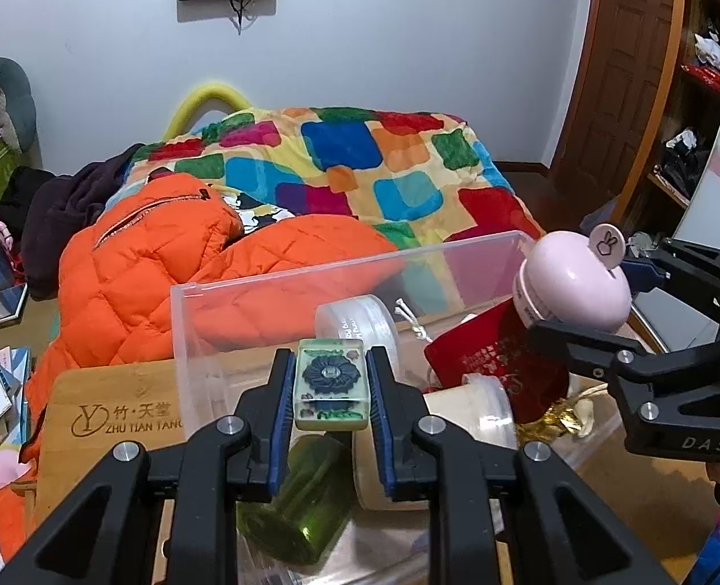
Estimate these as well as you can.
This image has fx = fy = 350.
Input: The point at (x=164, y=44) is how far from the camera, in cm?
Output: 100.9 centimeters
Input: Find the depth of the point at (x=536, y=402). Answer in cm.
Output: 16.1 centimeters
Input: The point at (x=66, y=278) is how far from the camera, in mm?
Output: 273 millimeters
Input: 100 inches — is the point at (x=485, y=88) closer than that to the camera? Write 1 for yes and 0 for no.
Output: 1
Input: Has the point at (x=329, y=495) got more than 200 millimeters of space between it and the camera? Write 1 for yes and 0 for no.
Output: 0
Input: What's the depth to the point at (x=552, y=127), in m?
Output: 2.023 meters
